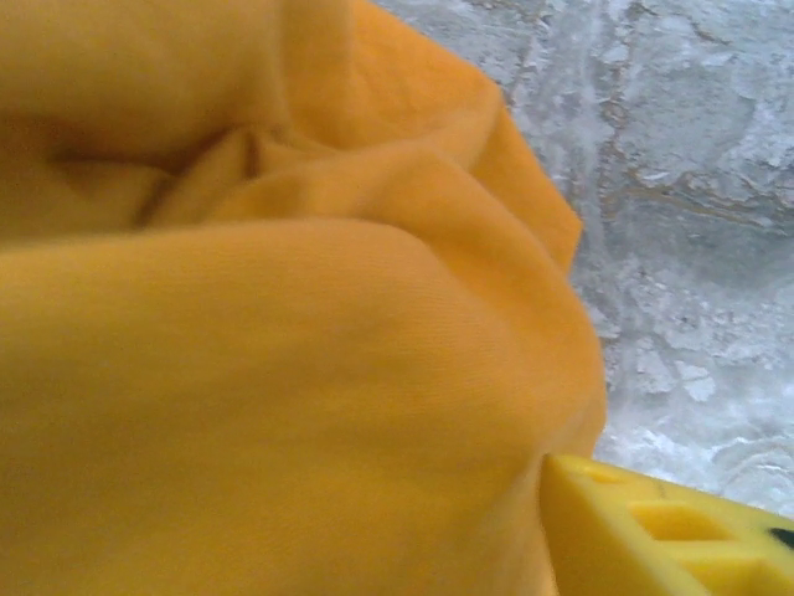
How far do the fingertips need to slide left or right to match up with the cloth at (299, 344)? left by 0.015 metres
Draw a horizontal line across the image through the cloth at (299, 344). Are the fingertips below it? yes
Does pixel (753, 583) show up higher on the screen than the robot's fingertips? no
